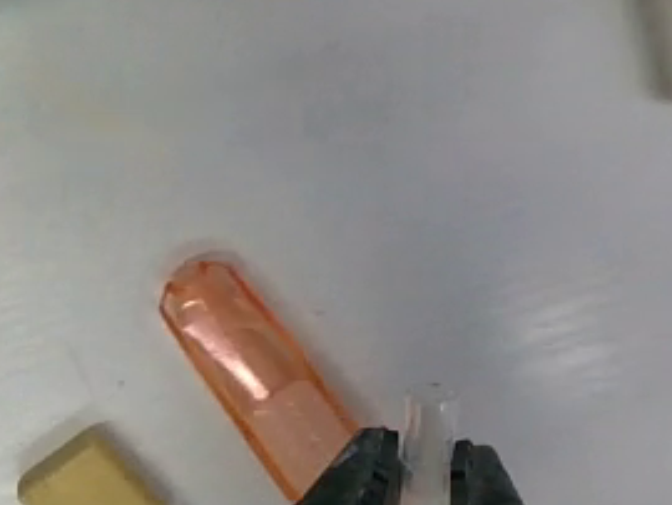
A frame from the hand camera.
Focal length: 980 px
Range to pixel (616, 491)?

I'd estimate 0.293 metres.

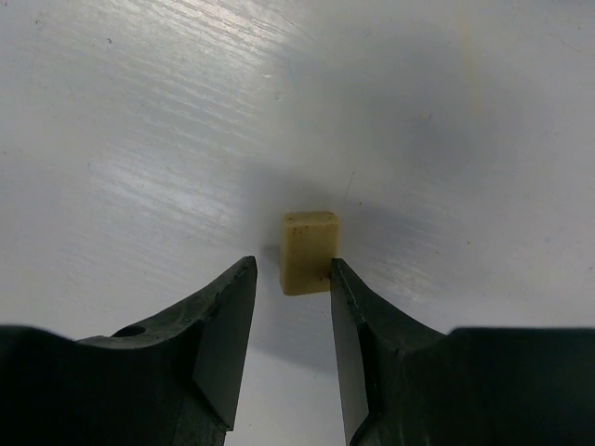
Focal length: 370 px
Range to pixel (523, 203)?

I'd estimate 0.150 metres.

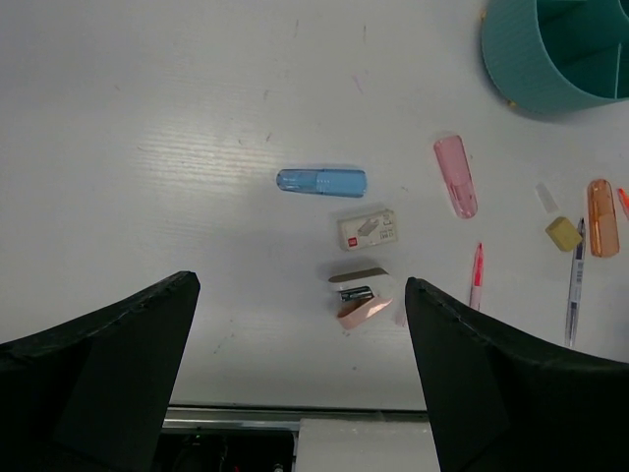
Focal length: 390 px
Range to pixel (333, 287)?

I'd estimate 0.374 metres.

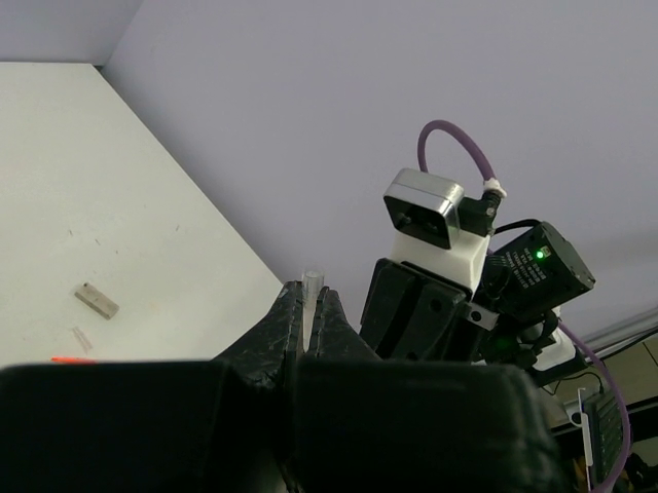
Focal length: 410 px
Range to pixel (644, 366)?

I'd estimate 3.056 metres.

